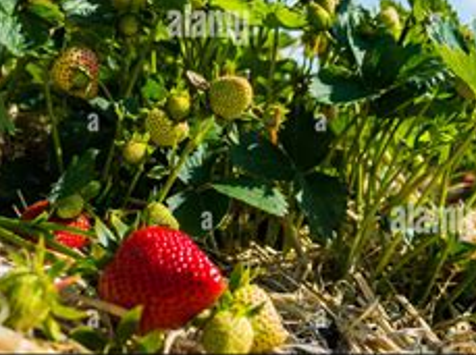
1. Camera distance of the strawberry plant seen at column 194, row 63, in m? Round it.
0.60 metres
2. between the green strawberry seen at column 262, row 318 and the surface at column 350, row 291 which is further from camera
the surface at column 350, row 291
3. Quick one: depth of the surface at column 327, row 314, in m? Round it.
0.56 metres
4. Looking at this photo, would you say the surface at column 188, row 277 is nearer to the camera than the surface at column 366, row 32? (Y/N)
Y
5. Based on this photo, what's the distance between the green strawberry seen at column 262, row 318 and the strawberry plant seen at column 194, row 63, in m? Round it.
0.15 metres
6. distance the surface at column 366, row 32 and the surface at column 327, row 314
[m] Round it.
0.11 metres
